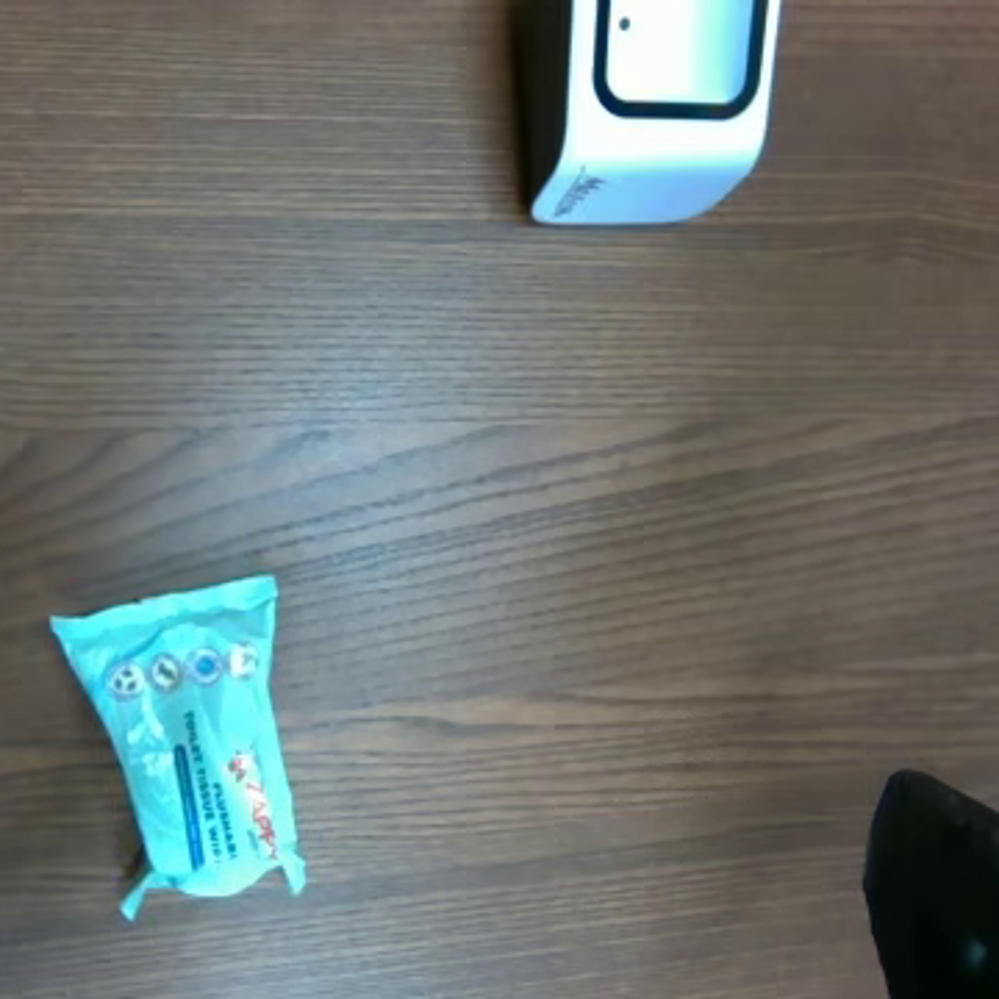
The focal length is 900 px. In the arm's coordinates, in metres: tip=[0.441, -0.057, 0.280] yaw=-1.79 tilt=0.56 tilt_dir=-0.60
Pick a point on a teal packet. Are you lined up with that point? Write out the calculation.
Teal packet: pixel (170, 653)
Where the gripper would land: (225, 625)
Error right in the picture ≈ -0.020 m
Error up in the picture ≈ -0.011 m
Picture right, in the arm's axes = (cos(yaw), sin(yaw)) = (cos(-1.79), sin(-1.79)) = (-0.217, -0.976)
Picture up, in the arm's axes = (-sin(yaw), cos(yaw)) = (0.976, -0.217)
Move = error right × picture right + error up × picture up = -0.020 × (-0.217, -0.976) + (-0.011) × (0.976, -0.217) = (-0.006, 0.022) m
Target = tip + move = (0.441, -0.057) + (-0.006, 0.022) = (0.435, -0.035) m
Length of the move = √((-0.006)² + 0.022²) = 0.023 m
Lined up (within 0.02 m)? 0.023 ≥ 0.02, so no
